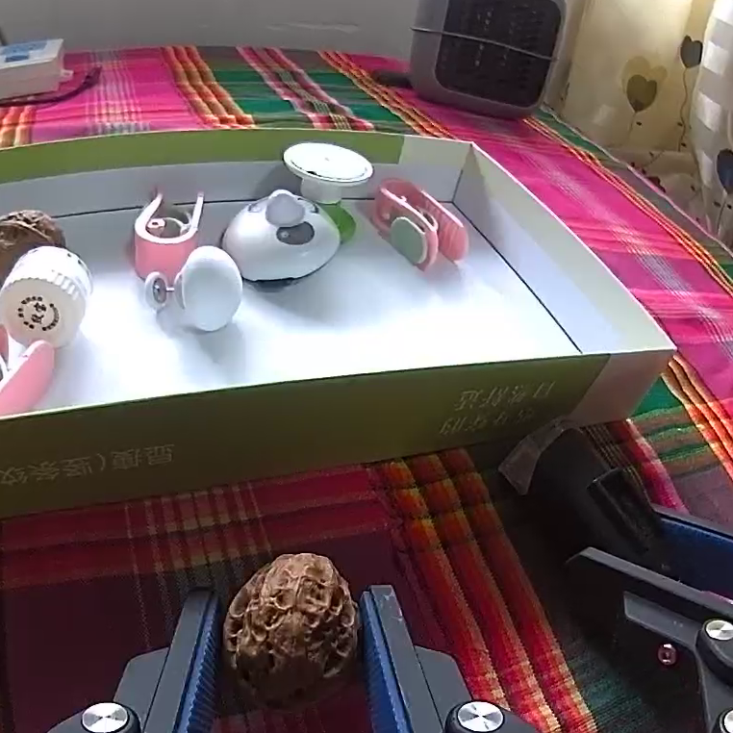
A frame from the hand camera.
Which would survive longer if the image were gradually cropped from the right: the walnut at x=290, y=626 or the pink clip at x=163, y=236? the pink clip
Printed on a clear overhead transparency and flipped over, which side of the walnut would the pink clip show up on, left or right? right
Applying a synthetic depth-of-field filter focused right near the lens, which would lose less detail, the pink clip or the walnut? the walnut
If the image were displayed upside down on a monitor, which of the walnut or the pink clip would a viewer see further up the screen? the walnut
